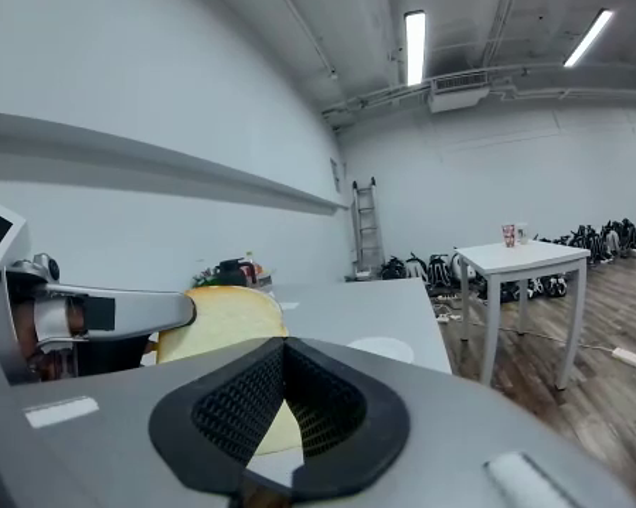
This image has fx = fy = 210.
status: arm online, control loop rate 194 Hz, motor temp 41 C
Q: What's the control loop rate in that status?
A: The control loop rate is 194 Hz.
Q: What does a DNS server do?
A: It translates domain names into IP addresses so computers can find each other on a network.
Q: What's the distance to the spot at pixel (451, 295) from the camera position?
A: 255cm
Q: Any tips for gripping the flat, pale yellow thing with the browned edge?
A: Grip it gently with light, even pressure so it doesn't get squashed or torn.
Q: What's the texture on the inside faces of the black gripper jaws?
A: The inner faces have a raised, grid-like textured pattern.
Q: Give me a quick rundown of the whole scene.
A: A gripper is working over a light-coloured table, with a second metallic gripper reaching in from the left. Behind it is a white-walled room with a ladder, a small white table holding a couple of cups, and a row of black and white equipment along the wall on a wood-look floor.
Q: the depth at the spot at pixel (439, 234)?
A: 330cm
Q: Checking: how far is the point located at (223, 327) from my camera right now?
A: 15cm
